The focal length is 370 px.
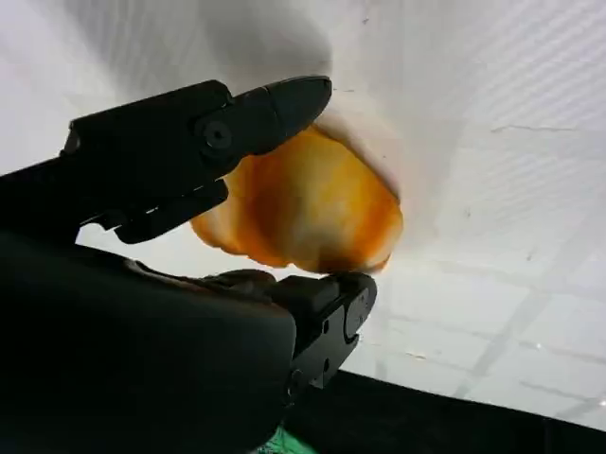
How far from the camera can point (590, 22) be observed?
0.316 ft

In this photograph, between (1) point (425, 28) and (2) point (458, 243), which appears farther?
(2) point (458, 243)

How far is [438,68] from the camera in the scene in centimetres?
11.9

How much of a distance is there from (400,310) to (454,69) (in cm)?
19.8

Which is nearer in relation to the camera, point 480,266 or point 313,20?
point 313,20

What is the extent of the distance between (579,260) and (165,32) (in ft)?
0.677

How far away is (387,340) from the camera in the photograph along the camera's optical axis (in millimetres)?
335

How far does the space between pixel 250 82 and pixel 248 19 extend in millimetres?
26

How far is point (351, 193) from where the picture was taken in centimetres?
14.2

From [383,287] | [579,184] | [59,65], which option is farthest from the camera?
[383,287]

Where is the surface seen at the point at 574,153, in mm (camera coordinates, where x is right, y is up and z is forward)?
(95, 27, 128)

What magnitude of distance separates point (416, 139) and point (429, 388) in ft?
1.181

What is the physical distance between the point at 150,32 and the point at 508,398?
1.392ft

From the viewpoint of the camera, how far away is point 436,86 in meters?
0.124

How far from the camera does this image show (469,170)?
14.9cm

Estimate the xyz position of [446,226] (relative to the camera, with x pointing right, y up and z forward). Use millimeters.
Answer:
(71, 2, 183)

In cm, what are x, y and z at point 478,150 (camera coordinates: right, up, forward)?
(6.6, 3.0, 14.0)

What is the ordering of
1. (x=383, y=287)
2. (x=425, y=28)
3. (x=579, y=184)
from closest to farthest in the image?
1. (x=425, y=28)
2. (x=579, y=184)
3. (x=383, y=287)

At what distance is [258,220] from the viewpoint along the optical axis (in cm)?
14.4

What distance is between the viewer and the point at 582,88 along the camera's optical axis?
0.361ft

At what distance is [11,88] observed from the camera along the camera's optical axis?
20.1cm
